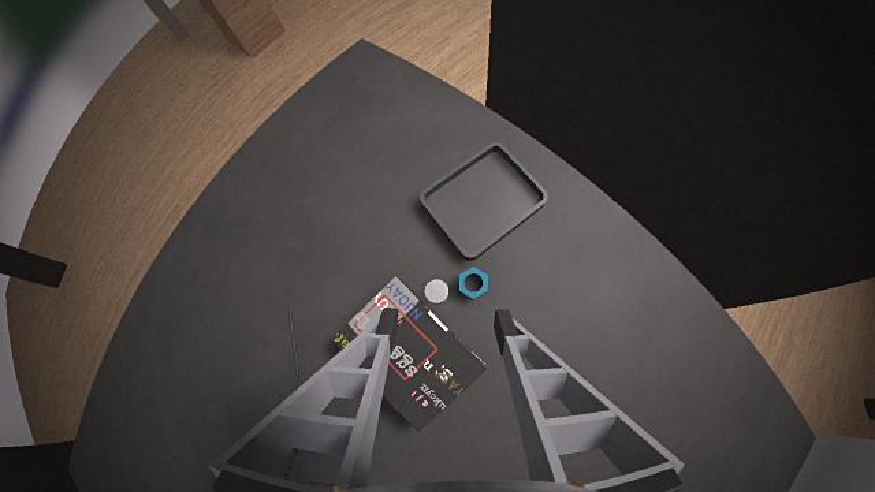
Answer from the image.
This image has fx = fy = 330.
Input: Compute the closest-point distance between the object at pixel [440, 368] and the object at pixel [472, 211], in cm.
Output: 5.7 cm.
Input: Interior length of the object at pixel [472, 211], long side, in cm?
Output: 9.6 cm.
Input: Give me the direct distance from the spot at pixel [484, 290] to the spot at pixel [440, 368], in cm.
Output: 7.9 cm.
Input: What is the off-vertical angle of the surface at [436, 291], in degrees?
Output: 90 deg.
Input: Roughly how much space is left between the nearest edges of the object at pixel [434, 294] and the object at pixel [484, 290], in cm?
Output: 1.0 cm.
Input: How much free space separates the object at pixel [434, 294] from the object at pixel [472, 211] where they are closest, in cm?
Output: 2.9 cm.
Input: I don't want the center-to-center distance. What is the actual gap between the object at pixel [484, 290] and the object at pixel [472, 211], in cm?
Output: 0.8 cm.
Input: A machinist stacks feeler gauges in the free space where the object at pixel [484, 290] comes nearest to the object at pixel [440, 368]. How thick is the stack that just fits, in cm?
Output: 3.1 cm.
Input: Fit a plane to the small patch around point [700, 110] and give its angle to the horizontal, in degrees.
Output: 90 deg.
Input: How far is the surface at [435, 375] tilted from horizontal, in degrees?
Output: 0 deg.
